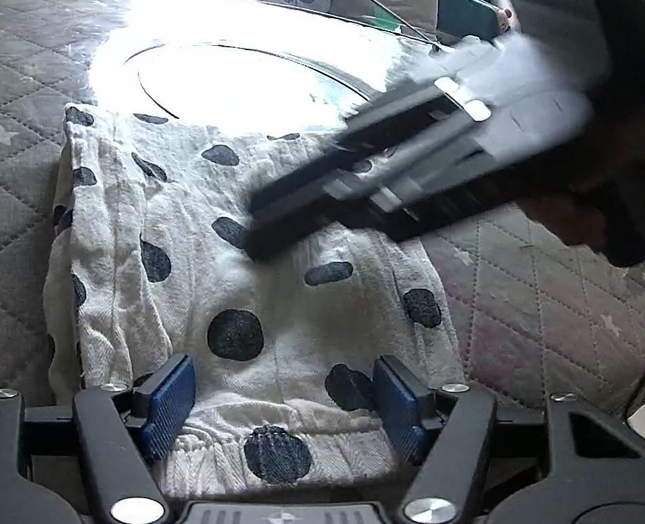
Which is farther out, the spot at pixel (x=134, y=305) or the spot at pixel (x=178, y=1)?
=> My answer is the spot at pixel (x=178, y=1).
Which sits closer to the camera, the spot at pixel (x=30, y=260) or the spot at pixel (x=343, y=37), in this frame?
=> The spot at pixel (x=30, y=260) is closer to the camera.
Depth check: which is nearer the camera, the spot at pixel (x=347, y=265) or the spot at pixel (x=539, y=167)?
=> the spot at pixel (x=539, y=167)
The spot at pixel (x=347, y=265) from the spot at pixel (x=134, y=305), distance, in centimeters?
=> It's about 8.7cm.
